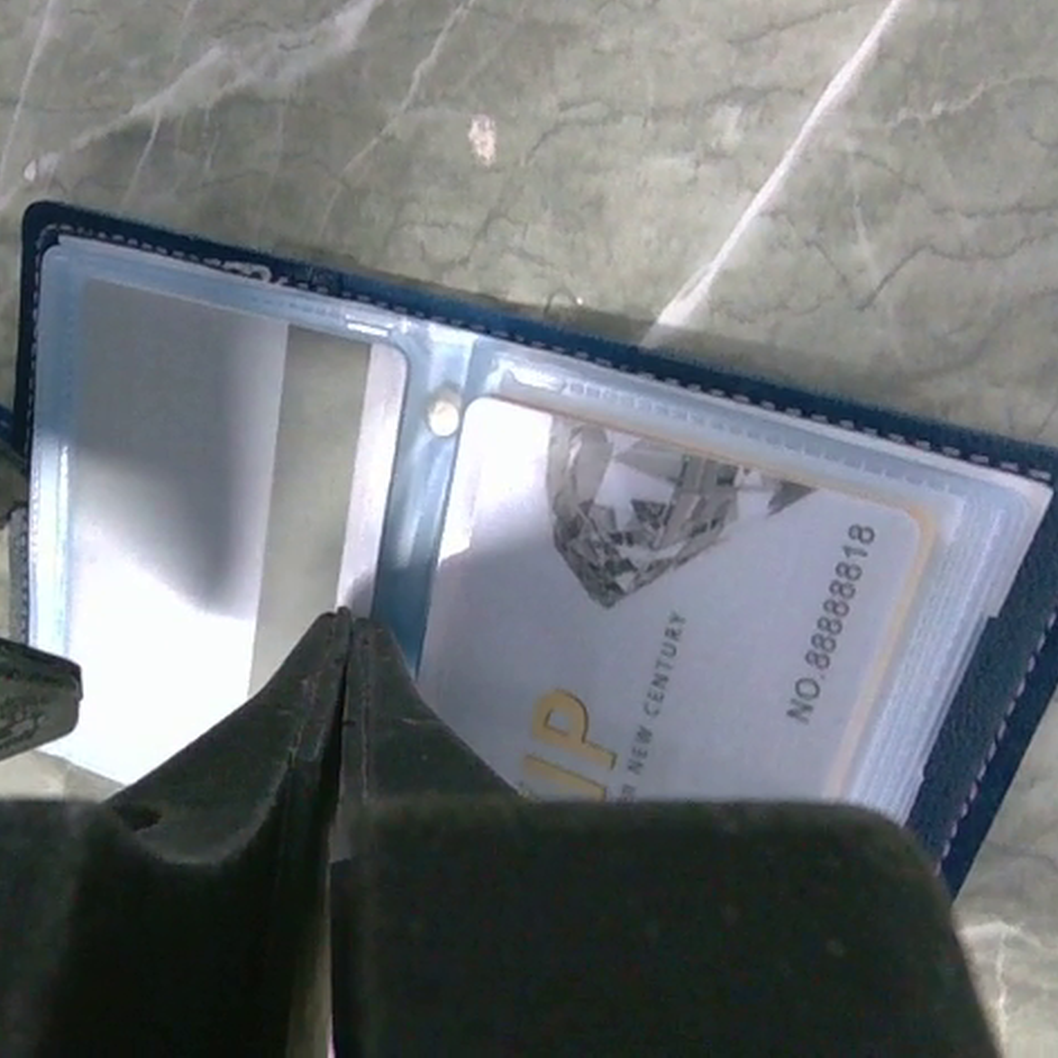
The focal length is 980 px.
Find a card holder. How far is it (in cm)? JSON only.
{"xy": [731, 585], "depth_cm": 12.1}
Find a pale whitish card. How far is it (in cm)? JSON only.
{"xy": [659, 654], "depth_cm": 12.6}
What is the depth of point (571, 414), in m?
0.128
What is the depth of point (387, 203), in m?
0.136
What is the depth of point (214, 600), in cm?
16.3
